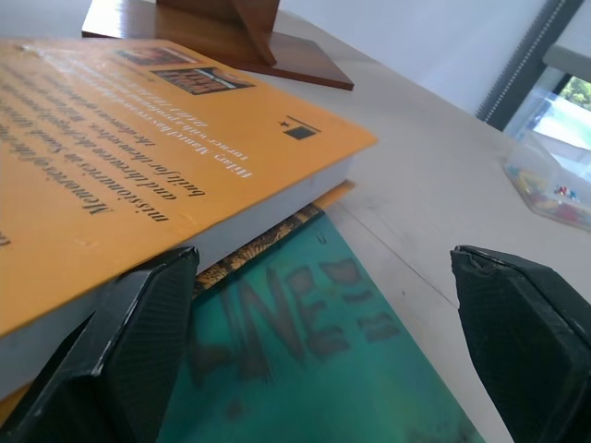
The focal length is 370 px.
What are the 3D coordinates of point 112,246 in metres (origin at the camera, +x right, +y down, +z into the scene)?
(-0.043, 0.006, 0.087)

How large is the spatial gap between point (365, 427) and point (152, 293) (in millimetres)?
77

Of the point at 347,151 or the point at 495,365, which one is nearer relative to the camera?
the point at 495,365

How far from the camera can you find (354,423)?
10.8 centimetres

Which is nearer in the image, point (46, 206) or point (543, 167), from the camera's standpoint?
point (46, 206)

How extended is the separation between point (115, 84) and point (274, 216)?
0.332ft

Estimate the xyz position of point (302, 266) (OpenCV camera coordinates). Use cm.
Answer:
(0.5, 1.9, 15.1)

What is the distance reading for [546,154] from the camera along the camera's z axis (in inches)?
13.20

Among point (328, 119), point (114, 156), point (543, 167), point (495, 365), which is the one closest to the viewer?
point (495, 365)

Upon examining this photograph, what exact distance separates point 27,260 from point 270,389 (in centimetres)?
7.2

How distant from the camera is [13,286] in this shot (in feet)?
0.24

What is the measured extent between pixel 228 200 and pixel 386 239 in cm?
13.6

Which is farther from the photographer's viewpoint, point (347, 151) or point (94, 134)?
point (347, 151)

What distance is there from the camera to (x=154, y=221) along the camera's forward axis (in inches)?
3.87

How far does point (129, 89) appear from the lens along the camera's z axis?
17.0cm

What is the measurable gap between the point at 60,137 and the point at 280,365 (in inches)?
4.13

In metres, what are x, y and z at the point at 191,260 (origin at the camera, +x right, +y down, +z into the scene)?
(-0.026, 0.010, 0.094)

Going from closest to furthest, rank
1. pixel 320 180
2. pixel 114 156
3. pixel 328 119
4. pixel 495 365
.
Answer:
pixel 495 365
pixel 114 156
pixel 320 180
pixel 328 119

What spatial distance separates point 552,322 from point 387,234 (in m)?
0.17

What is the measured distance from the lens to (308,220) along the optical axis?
16.9cm

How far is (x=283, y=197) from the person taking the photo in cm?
14.1

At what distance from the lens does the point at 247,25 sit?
1.313 ft

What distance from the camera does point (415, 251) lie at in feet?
0.74
